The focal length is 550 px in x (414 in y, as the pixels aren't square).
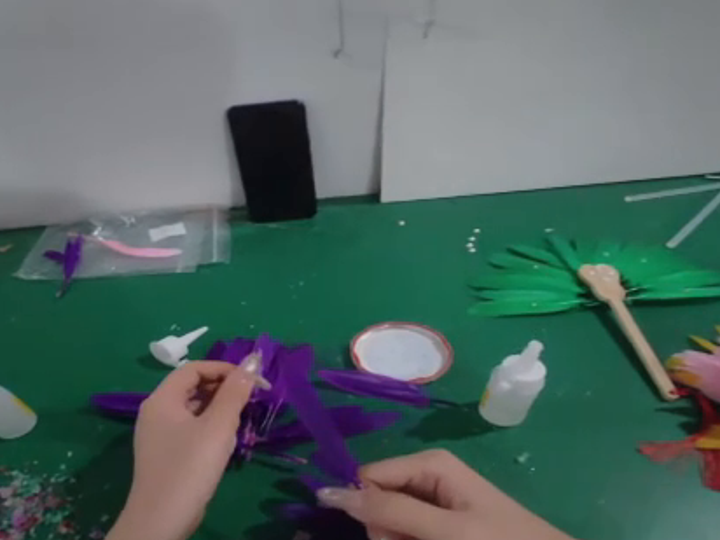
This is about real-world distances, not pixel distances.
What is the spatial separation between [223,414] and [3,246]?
450mm

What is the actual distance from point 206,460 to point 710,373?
335 mm

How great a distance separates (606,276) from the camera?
0.49 m

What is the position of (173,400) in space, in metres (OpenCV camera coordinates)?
(-0.104, 0.096, 0.293)

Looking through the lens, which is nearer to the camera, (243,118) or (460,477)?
(460,477)

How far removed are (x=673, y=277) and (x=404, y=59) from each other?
342 mm

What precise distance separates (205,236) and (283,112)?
0.616ft

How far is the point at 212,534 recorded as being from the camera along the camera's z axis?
1.035 ft

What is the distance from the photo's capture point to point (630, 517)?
334 mm

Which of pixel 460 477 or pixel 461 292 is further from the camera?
pixel 461 292

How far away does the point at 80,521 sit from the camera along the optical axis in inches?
12.51

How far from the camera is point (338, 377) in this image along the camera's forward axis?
0.39 m

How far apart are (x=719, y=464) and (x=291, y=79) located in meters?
0.50

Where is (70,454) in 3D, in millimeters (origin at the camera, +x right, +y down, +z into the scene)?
(-199, 169, 356)

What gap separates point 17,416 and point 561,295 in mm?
440

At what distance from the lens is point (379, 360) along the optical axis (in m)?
0.42

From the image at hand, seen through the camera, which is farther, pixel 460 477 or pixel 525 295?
pixel 525 295

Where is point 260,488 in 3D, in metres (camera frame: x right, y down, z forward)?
(-0.063, 0.180, 0.337)

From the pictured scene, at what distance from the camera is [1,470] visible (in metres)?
0.34

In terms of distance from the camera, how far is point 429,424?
0.38 metres

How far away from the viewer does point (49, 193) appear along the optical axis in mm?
584
